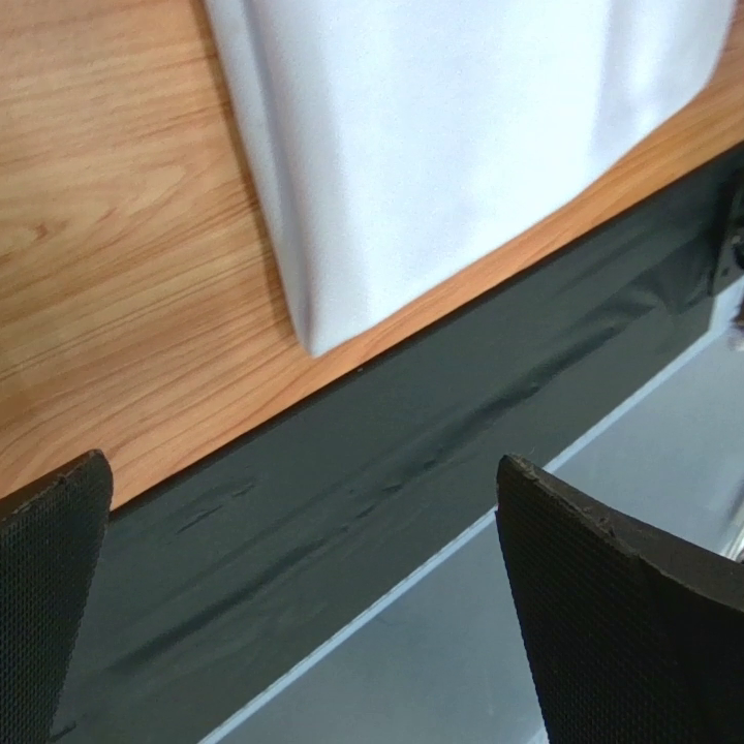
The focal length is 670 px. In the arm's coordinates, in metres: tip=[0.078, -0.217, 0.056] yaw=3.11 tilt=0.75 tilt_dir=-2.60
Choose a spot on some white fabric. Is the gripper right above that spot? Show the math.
White fabric: pixel (440, 115)
Going straight down, the gripper lands at: (190, 378)
Gap right in the image ≈ 0.076 m
Gap up in the image ≈ 0.063 m
Image right, in the arm's axes = (cos(yaw), sin(yaw)) = (cos(3.11), sin(3.11)) = (-1.000, 0.032)
Image up, in the arm's axes = (-sin(yaw), cos(yaw)) = (-0.032, -1.000)
Move = gap right × image right + gap up × image up = 0.076 × (-1.000, 0.032) + 0.063 × (-0.032, -1.000) = (-0.078, -0.061) m
Goal = tip + move = (0.078, -0.217) + (-0.078, -0.061) = (0.000, -0.278) m
Length of the move = √((-0.078)² + (-0.061)²) = 0.099 m
Lined up (within 0.02 m)? 0.099 ≥ 0.02, so no
